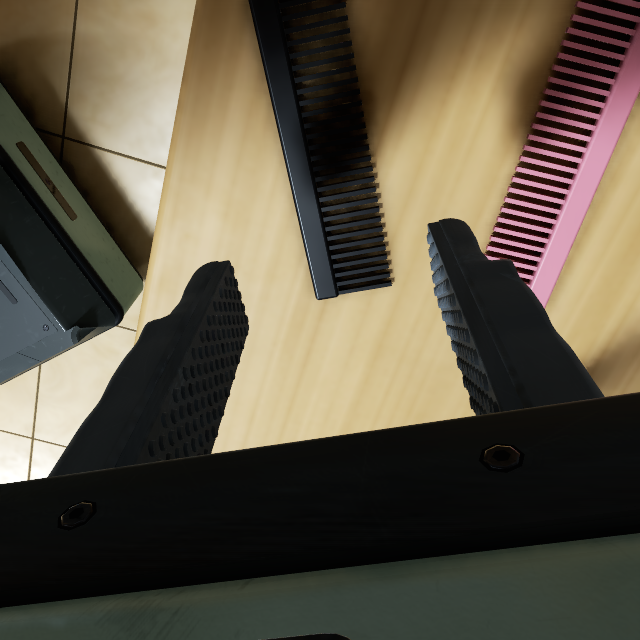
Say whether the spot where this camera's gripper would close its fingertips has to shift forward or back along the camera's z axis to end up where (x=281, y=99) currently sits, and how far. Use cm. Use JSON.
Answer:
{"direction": "forward", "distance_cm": 3.3}

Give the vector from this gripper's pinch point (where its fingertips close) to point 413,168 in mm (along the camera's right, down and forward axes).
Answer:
(31, -45, 46)

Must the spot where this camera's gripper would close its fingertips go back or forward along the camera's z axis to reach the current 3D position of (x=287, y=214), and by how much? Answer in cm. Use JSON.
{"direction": "forward", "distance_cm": 5.6}

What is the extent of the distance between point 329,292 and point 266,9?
0.349ft

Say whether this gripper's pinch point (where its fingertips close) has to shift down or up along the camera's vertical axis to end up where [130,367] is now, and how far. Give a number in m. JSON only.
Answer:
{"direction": "down", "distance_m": 0.023}

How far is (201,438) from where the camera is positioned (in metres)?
0.131

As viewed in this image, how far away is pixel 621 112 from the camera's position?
216mm

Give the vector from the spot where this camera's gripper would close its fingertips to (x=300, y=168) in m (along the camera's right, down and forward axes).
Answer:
(-0.012, -0.044, 0.044)

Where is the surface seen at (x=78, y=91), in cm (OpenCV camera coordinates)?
(-40.7, -38.5, 102.5)

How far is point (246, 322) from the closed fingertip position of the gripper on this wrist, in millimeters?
31

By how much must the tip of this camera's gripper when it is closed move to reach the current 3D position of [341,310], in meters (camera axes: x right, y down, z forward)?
(0.005, 0.009, 0.074)

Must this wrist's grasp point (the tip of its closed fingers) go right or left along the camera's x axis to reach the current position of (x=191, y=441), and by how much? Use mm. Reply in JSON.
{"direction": "left", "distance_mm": 31}

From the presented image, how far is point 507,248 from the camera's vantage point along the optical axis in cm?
24.4

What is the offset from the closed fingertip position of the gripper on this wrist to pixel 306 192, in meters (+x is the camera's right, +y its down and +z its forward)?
(-0.009, -0.036, 0.048)

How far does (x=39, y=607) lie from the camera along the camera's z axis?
62 millimetres

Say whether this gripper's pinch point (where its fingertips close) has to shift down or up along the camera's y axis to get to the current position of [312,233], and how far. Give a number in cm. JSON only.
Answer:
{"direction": "up", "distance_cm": 2.1}

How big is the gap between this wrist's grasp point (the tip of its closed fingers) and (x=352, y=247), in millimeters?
64

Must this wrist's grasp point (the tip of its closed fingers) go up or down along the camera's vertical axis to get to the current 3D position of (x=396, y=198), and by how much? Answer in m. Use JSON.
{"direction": "up", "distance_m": 0.034}
